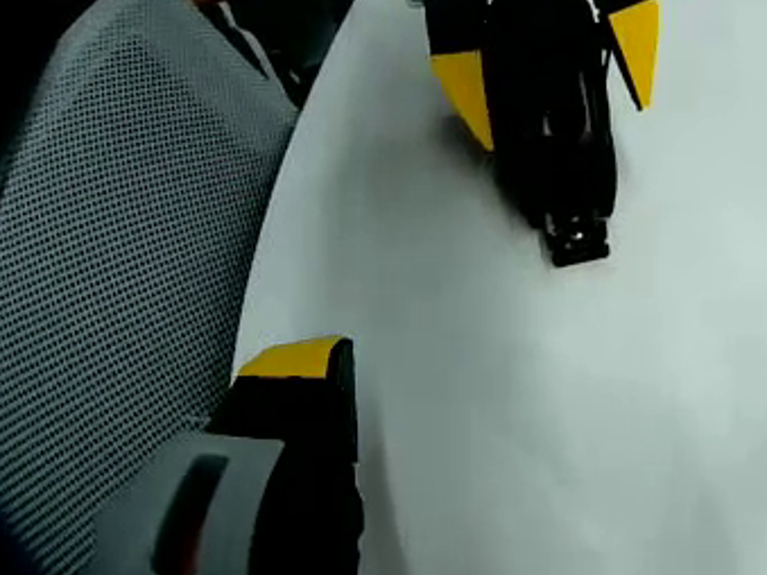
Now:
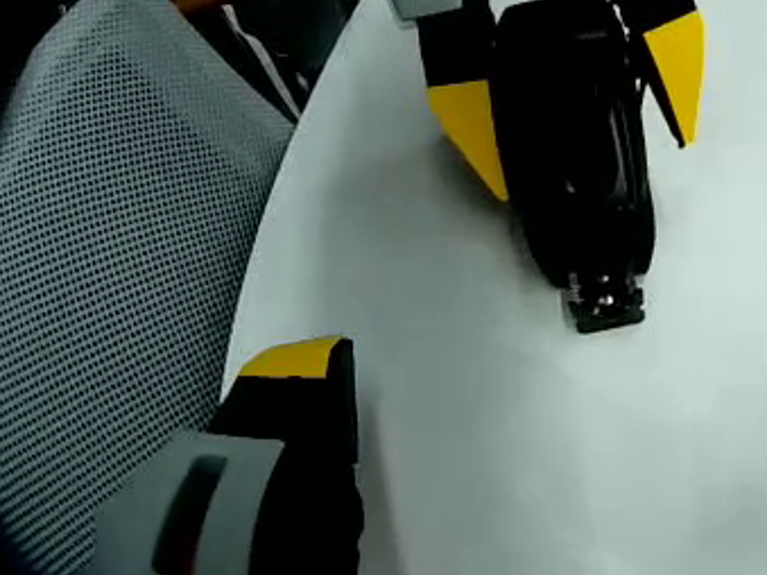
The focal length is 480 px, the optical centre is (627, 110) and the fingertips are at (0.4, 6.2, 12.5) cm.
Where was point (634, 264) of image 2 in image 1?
[599, 208]
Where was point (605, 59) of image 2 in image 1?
[577, 33]
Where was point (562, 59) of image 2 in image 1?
[541, 32]
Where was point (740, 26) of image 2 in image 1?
[704, 13]
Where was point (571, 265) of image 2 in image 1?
[546, 206]
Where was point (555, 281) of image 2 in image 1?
[533, 222]
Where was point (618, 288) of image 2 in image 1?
[586, 225]
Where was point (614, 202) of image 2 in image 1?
[582, 145]
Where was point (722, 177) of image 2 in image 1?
[682, 146]
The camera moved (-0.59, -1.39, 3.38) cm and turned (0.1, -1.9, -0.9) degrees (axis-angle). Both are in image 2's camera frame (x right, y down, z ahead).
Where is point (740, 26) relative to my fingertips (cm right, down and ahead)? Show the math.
In image 1: (704, 13)
Lens distortion: too large to triangulate
Depth ≈ 29.8 cm
Right of the camera ≈ 7.2 cm
Down from the camera ≈ -5.4 cm
Offset = (right, down, depth) − fingertips = (7.2, -5.4, 29.8) − (0.4, 6.2, 12.5) = (6.8, -11.6, 17.3) cm
Would closing now pinch that exact spot? no
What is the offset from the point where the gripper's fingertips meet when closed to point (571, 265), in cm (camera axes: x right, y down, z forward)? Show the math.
In image 1: (546, 206)
Lens distortion: small
Without the rotation = (546, 206) rotated by (-0.1, 1.9, 0.9) degrees = (561, 205)
Disparity in y = 205 − 265 = -60 px
Pixels from centre = 205 − 110 = 95 px
Depth = (focal length × move down − pixels from centre × move ahead) ÷ disparity = (480 × (-1.39) − 95 × 3.38) ÷ (-60) = (-667.2 − 321.1) ÷ (-60) = -988.3 ÷ (-60) = 16.5 cm
Right of the camera ≈ -2.0 cm
Down from the camera ≈ 5.6 cm
Offset = (right, down, depth) − fingertips = (-2.0, 5.6, 16.5) − (0.4, 6.2, 12.5) = (-2.4, -0.6, 4.0) cm
Would closing now pinch that exact spot? no
